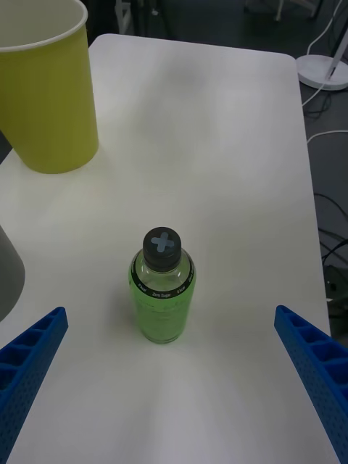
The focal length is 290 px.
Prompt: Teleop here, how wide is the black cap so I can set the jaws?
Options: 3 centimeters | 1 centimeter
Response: 3 centimeters

